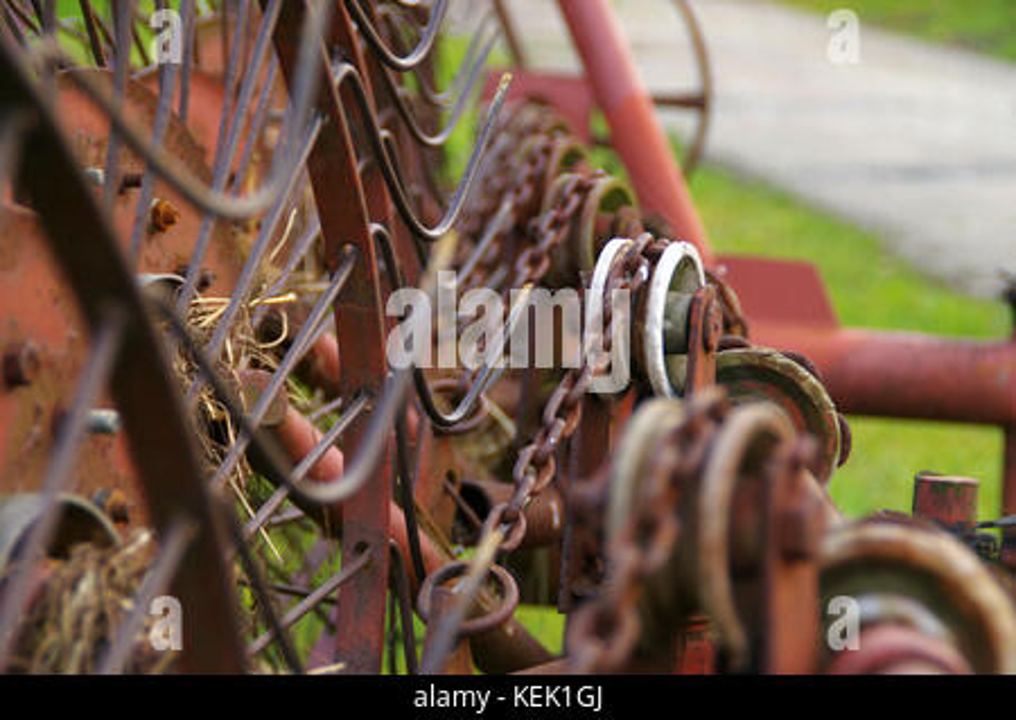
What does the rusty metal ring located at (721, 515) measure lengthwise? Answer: Roughly 10.5 cm
